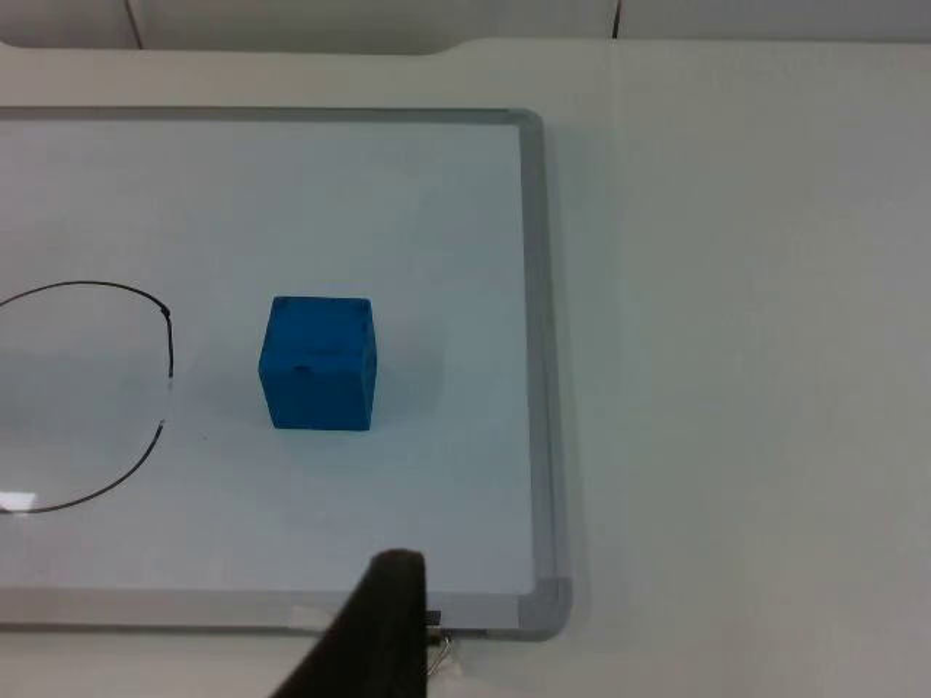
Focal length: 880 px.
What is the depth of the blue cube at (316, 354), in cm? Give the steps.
Actual span ≈ 6.8 cm
Edge pixels: (315, 430), (318, 297)
Span in pixels = √((318 − 315)² + (430 − 297)²) = 133 px
Distance from the camera = focal length × actual span / span in pixels = 880 × 6.8 / 133 = 45.0 cm
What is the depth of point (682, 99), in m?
0.652
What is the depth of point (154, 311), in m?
0.515
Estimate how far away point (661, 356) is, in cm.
49.4
